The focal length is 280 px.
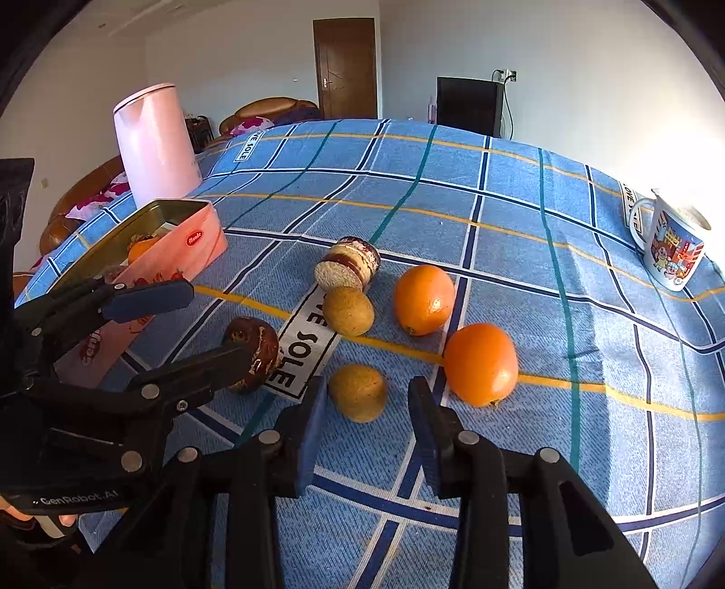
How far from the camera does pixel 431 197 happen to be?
0.28 metres

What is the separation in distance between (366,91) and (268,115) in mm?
1574

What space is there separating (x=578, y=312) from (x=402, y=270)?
0.13 m

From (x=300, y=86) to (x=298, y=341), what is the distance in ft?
14.19

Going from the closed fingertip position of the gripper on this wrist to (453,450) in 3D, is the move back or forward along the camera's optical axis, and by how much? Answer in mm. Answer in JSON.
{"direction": "back", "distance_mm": 57}

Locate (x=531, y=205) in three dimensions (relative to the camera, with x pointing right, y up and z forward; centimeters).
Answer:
(19.3, 12.5, 26.6)

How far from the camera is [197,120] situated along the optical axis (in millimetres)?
2633

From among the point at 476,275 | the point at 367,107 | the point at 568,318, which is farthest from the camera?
the point at 367,107

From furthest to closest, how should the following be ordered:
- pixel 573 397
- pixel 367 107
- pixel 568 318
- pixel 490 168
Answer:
pixel 367 107 → pixel 490 168 → pixel 568 318 → pixel 573 397

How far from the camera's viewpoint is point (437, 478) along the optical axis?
0.07 meters

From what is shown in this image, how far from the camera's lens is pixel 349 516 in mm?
91

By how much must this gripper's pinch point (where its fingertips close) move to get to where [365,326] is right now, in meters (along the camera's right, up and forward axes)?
(-0.001, 0.029, 0.019)

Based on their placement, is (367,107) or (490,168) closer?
(490,168)

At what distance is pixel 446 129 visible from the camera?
0.32 metres

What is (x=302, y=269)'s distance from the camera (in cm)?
19.9

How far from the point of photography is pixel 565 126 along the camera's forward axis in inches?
31.54

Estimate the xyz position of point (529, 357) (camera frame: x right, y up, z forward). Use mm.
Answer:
(93, -26, 137)

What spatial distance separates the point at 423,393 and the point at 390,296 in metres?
0.09

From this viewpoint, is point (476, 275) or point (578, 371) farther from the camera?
point (476, 275)

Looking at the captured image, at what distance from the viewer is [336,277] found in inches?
6.41

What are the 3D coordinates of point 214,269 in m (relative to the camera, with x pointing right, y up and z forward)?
(-0.127, 0.036, 0.208)

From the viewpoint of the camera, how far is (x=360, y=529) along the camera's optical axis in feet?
0.28

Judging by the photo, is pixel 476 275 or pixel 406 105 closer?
pixel 476 275

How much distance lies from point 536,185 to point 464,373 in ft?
0.96

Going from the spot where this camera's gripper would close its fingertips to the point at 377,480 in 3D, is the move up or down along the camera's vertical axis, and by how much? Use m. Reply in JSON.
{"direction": "down", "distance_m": 0.034}

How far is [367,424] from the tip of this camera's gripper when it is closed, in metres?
0.02

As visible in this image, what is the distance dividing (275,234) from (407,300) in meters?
0.15
